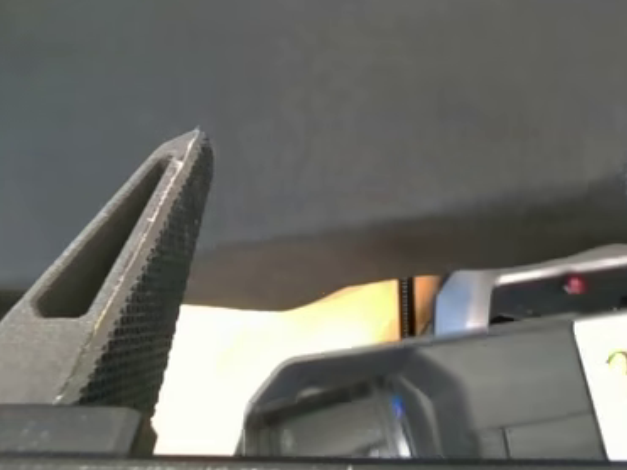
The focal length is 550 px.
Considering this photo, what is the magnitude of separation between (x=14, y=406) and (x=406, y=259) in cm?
39.6

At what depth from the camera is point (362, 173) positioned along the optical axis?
1.409 feet

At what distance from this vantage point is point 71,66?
1.587 ft

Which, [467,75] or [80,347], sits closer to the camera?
[80,347]

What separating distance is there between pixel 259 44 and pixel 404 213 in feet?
0.640

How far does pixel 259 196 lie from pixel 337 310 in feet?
0.451

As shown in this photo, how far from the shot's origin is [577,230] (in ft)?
1.394

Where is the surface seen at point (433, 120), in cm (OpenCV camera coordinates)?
(9.8, -9.3, 43.3)

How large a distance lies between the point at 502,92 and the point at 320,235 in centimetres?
19.1

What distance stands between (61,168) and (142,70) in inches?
4.13

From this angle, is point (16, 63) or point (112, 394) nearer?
point (112, 394)

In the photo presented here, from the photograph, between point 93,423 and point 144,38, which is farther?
point 144,38

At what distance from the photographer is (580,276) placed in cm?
43.0

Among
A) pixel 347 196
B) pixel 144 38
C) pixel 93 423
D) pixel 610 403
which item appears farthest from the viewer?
pixel 144 38

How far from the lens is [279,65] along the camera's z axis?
463 millimetres

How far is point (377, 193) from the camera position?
0.423 m

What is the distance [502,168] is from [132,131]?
301 mm

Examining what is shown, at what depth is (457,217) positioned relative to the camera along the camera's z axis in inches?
16.25

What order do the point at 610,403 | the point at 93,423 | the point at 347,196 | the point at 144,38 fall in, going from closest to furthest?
the point at 93,423 < the point at 610,403 < the point at 347,196 < the point at 144,38

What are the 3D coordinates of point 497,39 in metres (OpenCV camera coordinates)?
(0.157, -0.166, 0.445)

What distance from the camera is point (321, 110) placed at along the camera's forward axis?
0.447 metres

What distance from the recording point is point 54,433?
0.067 m

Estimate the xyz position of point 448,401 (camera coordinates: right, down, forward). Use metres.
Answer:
(0.088, 0.108, 0.350)
